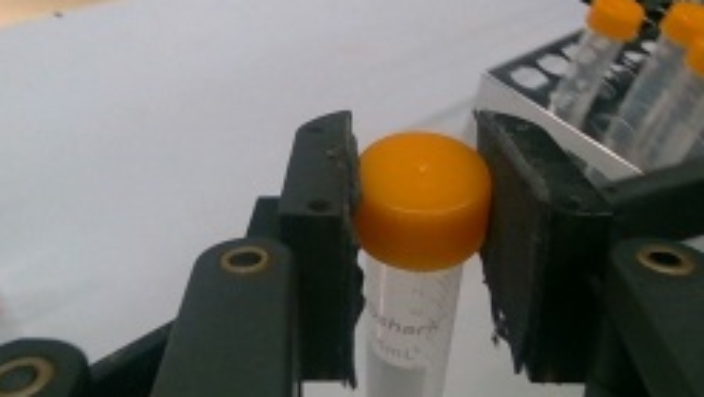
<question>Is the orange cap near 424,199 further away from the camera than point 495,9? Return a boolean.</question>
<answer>false</answer>
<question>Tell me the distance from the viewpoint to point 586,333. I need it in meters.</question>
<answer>about 0.083 m</answer>
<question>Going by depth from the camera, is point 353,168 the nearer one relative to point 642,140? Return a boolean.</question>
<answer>true</answer>
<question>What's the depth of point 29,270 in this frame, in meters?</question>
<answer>about 0.269 m</answer>
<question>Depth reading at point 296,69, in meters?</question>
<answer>about 0.408 m</answer>
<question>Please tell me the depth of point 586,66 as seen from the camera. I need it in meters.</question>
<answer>about 0.268 m</answer>
